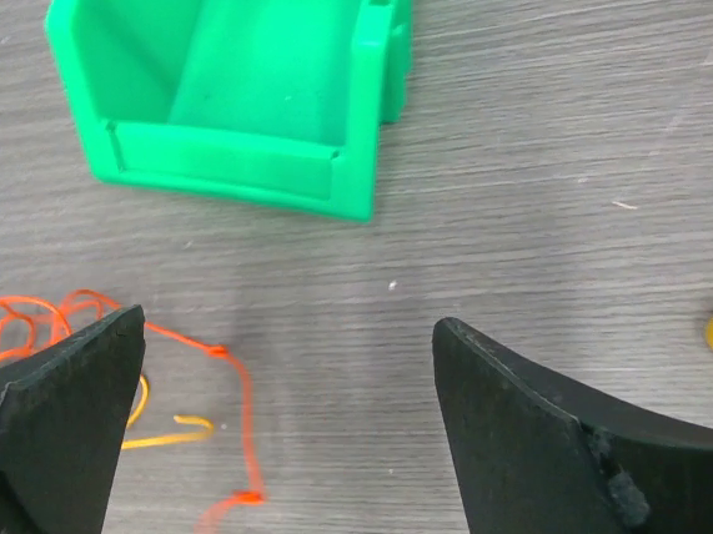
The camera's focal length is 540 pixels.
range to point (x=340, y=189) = 0.196 meters
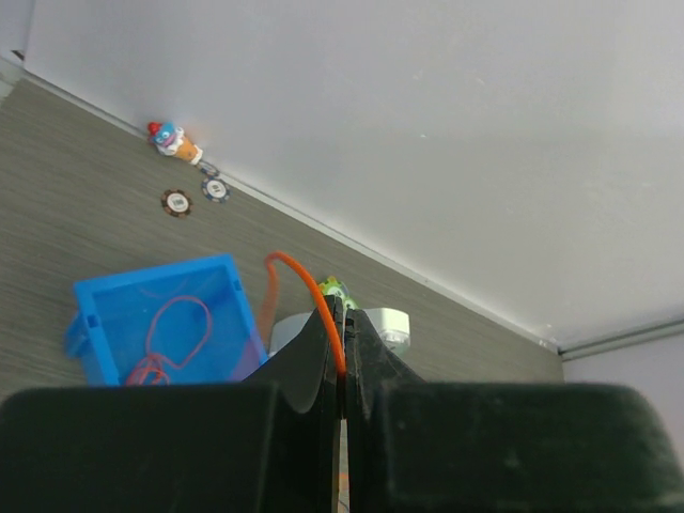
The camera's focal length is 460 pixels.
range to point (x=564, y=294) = 0.878 meters
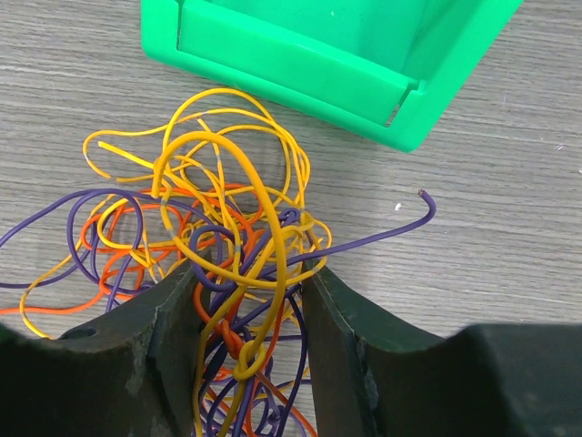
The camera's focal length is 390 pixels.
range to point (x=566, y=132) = 0.204 meters
